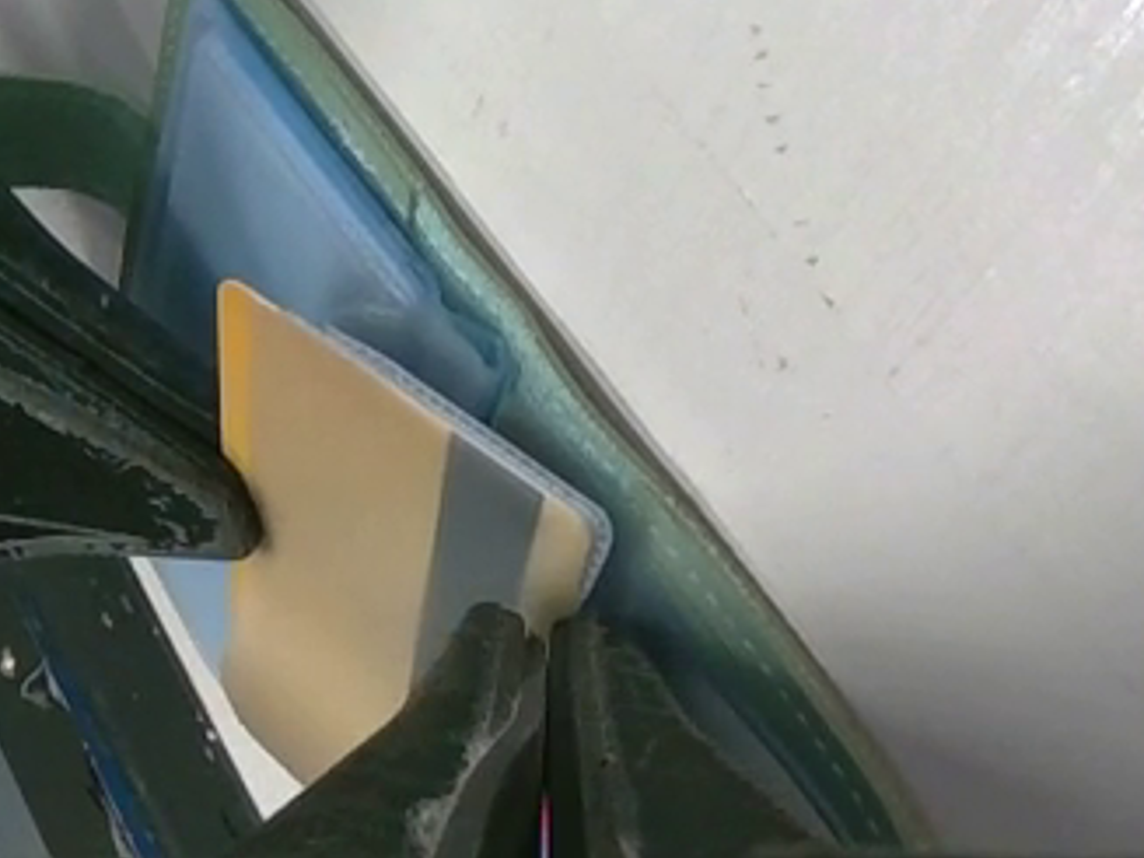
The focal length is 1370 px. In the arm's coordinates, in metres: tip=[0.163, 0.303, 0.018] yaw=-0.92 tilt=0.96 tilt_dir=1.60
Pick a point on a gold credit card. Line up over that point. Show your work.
Gold credit card: at (407, 516)
Spot straight below the gripper: (610, 634)
Gap right in the image ~ -0.018 m
Gap up in the image ~ 0.013 m
Image right, in the arm's axes = (cos(yaw), sin(yaw)) = (cos(-0.92), sin(-0.92)) = (0.606, -0.796)
Image up, in the arm's axes = (-sin(yaw), cos(yaw)) = (0.796, 0.606)
Move = gap right * image right + gap up * image up = -0.018 * (0.606, -0.796) + 0.013 * (0.796, 0.606) = (-0.001, 0.022) m
Target = tip + move = (0.163, 0.303) + (-0.001, 0.022) = (0.162, 0.325) m
Distance to move = sqrt((-0.001)**2 + 0.022**2) = 0.022 m
Already lined up (within 0.02 m)? 0.022 >= 0.02, so no
